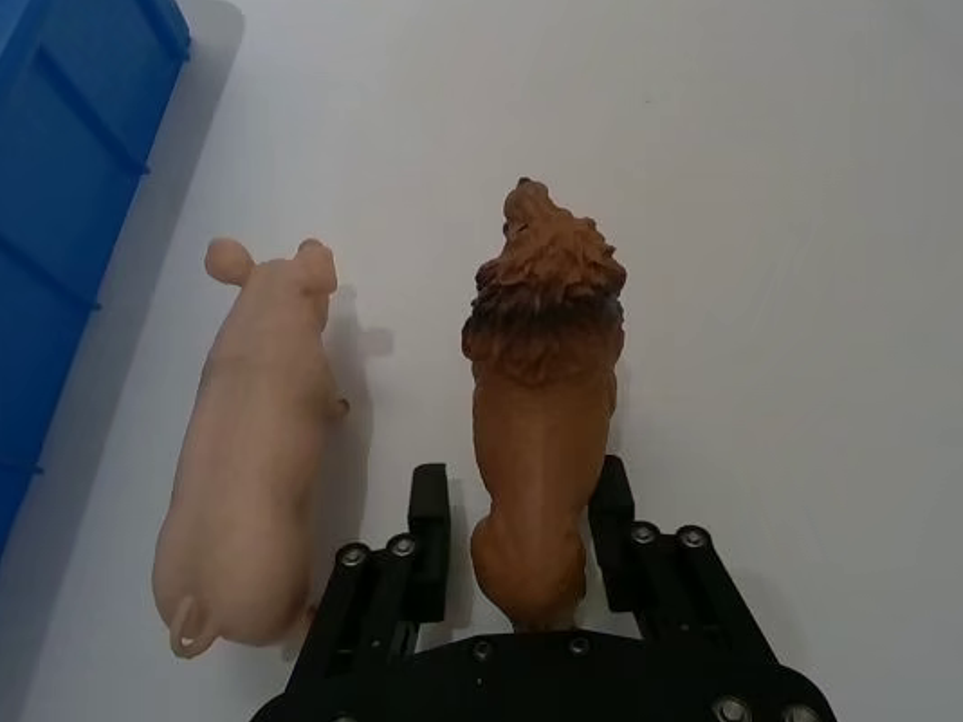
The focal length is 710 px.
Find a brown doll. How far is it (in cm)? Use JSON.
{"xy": [543, 334], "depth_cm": 14.4}
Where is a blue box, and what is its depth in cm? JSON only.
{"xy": [55, 24], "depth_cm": 17.4}
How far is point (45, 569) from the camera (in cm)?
17.7
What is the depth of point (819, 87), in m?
0.241
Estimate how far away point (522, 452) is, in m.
0.145
